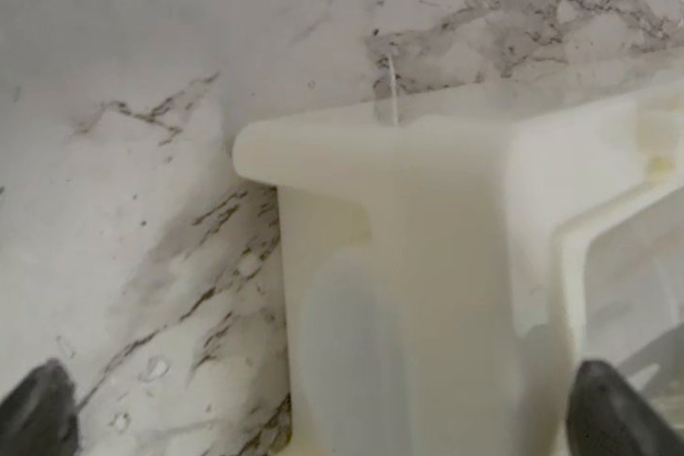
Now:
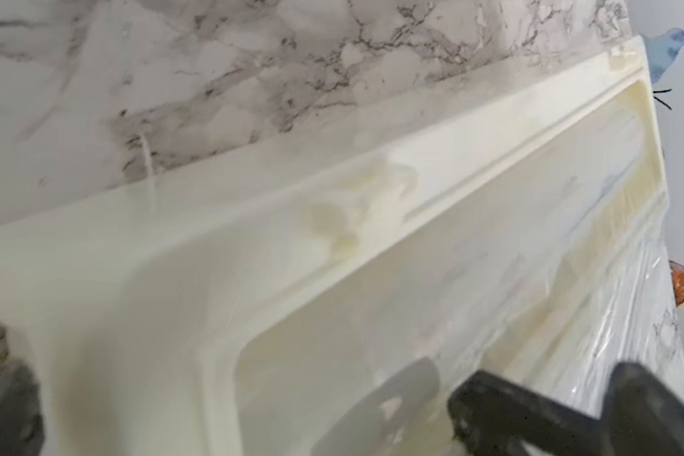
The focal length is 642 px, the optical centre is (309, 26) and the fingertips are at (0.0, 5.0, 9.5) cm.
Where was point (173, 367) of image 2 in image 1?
[541, 246]
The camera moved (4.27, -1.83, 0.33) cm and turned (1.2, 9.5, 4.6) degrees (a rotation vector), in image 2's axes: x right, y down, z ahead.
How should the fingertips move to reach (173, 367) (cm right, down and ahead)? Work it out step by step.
In image 1: (541, 246)
Lens distortion: small
Corrected for the turn = (541, 246) rotated by (-1.2, -9.5, -4.6) degrees = (444, 236)
Shift in x = 444 − 173 = 271 px
Pixels from centre = 444 − 309 = 135 px
Depth = (focal length × move right − pixels from centre × move ahead) ÷ shift = (642 × 4.27 − 135 × 0.33) ÷ 271 = (2741.34 − 44.55) ÷ 271 = 2696.79 ÷ 271 = 10.0 cm
Right of the camera ≈ -2.1 cm
Down from the camera ≈ 5.0 cm
Offset = (right, down, depth) − fingertips = (-2.1, 5.0, 10.0) − (0.0, 5.0, 9.5) = (-2.1, 0.0, 0.5) cm
Would the fingertips close on that exact spot? maybe
